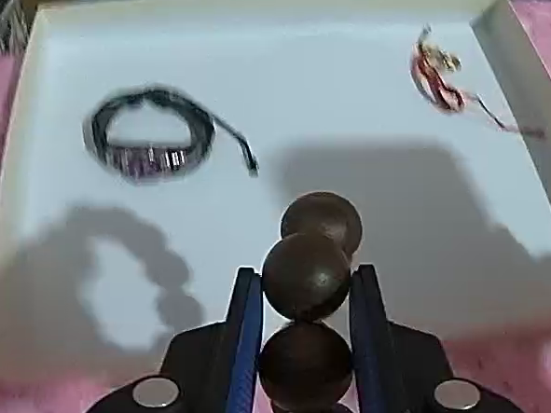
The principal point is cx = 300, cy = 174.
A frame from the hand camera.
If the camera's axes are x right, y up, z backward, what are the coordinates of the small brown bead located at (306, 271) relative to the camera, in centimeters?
(0.1, -2.5, -11.2)

